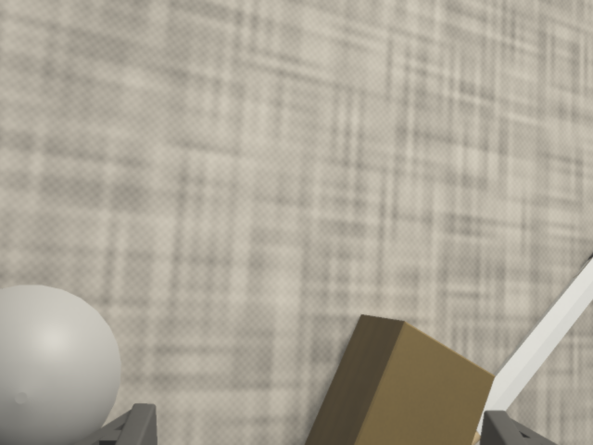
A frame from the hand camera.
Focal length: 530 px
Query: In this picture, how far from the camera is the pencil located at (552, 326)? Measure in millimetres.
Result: 200 millimetres
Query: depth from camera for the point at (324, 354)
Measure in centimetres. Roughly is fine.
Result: 17 centimetres
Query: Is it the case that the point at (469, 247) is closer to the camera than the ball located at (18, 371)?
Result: no
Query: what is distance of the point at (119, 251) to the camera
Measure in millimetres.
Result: 144 millimetres
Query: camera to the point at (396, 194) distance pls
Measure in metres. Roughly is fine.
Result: 0.18 metres
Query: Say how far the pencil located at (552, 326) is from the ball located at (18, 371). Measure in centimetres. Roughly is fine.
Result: 18 centimetres
